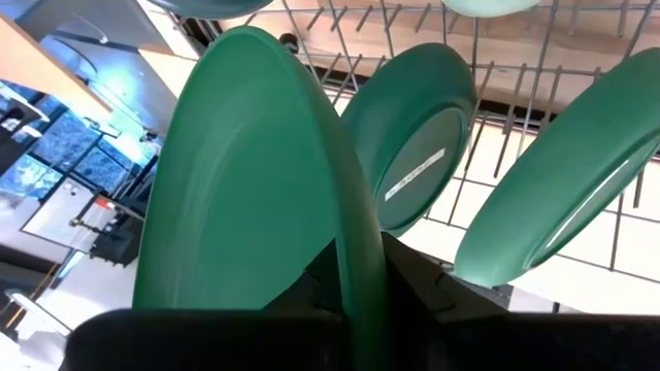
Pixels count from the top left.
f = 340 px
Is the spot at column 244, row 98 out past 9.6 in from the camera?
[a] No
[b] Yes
a
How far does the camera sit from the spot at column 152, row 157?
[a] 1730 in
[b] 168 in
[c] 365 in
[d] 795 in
b
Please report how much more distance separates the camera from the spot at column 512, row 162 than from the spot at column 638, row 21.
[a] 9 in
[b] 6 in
a
